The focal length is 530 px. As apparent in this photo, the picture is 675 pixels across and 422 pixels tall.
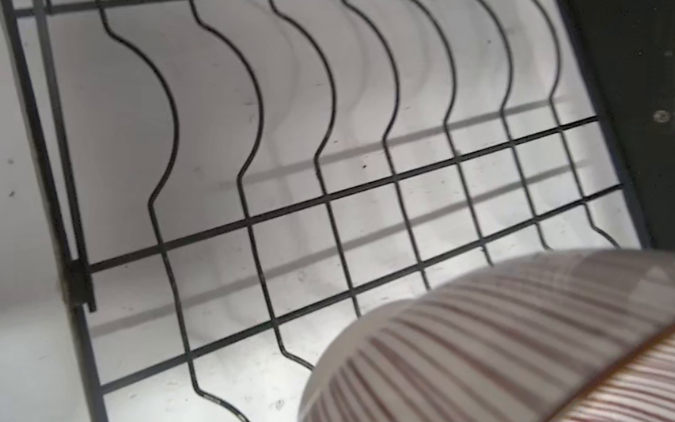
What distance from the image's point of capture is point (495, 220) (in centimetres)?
26.6

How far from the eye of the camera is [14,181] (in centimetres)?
18.4

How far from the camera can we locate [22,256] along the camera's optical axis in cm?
18.2

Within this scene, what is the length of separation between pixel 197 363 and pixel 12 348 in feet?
0.218

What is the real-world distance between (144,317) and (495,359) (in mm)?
161

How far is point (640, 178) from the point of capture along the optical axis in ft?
0.953

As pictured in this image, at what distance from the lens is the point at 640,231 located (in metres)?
0.295

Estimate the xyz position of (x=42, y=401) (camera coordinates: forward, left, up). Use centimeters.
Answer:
(17.8, 10.5, -6.3)

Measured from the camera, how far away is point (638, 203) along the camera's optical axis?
292mm

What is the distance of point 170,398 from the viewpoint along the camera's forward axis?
0.644 ft

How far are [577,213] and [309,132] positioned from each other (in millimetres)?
145

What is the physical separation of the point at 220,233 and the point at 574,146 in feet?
0.628

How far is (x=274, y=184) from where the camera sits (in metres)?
0.219

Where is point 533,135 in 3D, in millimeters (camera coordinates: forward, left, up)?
(283, -95, 36)

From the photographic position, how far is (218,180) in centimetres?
21.0

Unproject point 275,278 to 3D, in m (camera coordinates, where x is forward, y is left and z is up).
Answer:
(0.215, 0.026, -0.025)
